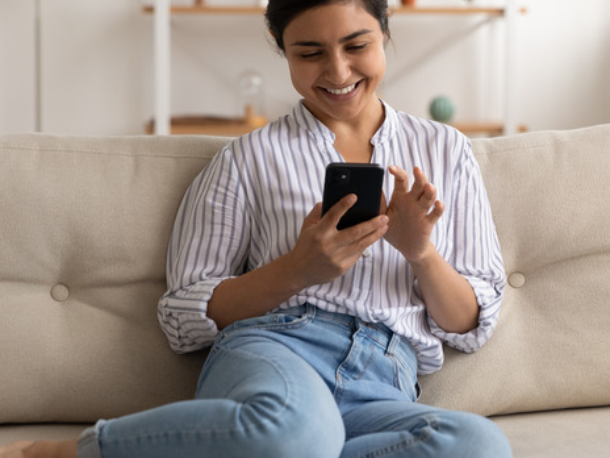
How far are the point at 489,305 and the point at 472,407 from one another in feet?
0.52

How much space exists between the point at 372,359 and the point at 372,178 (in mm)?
255

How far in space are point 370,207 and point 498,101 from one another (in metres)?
3.48

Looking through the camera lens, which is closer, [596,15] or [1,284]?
[1,284]

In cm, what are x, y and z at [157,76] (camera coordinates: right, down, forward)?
(-56, -58, 418)

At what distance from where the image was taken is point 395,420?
1.35 m

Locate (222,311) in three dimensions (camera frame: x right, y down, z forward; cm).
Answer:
(-11, 11, 153)

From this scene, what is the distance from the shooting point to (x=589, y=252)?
170 cm

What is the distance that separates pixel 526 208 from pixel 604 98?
3.27 m

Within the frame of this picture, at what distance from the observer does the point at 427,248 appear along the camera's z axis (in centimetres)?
148

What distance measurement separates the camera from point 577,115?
15.7 feet

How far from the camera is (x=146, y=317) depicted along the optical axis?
1.62 m

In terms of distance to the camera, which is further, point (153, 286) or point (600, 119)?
point (600, 119)

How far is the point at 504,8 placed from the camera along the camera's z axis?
4362 mm

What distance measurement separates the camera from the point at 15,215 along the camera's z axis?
1.61m

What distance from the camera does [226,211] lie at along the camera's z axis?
1581mm

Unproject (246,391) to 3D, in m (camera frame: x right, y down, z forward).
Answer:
(-0.07, 0.19, 1.29)

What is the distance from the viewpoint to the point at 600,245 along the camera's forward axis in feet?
5.56

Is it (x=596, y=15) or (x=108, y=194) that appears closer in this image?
(x=108, y=194)

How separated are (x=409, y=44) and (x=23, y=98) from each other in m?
1.67

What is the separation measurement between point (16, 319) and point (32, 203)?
17 cm
